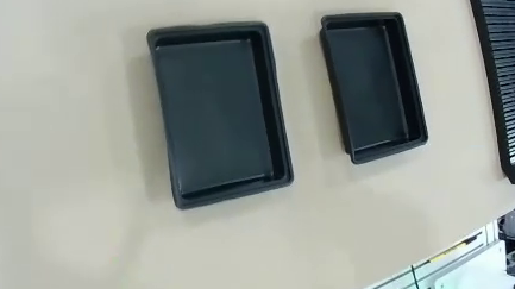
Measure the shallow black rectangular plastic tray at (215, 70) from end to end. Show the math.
Real size ≈ 18.9 cm
Edge pixels: (207, 26), (235, 197)
Size in pixels = √((235 − 207)² + (197 − 26)²) = 173 px
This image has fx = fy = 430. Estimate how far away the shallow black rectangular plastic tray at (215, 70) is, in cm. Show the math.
Distance = focal length × real size ÷ size in pixels = 430 × 18.9 ÷ 173 = 47.0 cm
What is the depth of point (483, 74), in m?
0.679
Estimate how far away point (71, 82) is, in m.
0.405
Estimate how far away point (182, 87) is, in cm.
45.6
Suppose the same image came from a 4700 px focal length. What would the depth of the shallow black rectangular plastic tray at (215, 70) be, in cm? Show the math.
Distance = focal length × real size ÷ size in pixels = 4700 × 18.9 ÷ 173 = 513.5 cm
